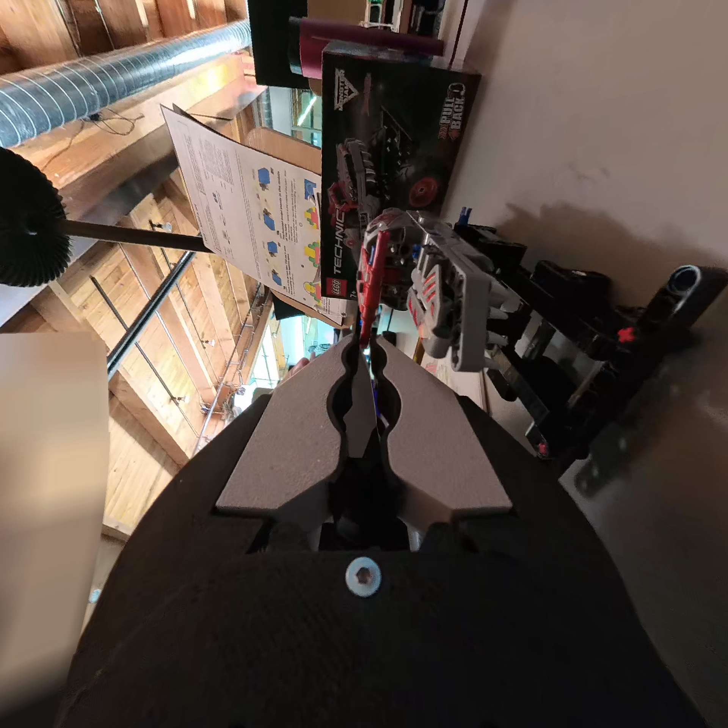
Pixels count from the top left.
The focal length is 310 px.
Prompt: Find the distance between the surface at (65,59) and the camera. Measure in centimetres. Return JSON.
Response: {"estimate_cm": 232.5}

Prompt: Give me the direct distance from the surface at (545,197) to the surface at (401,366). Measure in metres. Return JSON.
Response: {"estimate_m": 0.131}

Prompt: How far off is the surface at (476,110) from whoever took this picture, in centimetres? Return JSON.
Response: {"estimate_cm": 27.4}

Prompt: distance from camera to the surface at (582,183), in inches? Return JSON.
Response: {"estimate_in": 5.3}

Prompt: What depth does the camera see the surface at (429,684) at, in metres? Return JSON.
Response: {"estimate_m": 0.039}

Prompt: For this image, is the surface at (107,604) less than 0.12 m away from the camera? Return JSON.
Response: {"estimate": true}

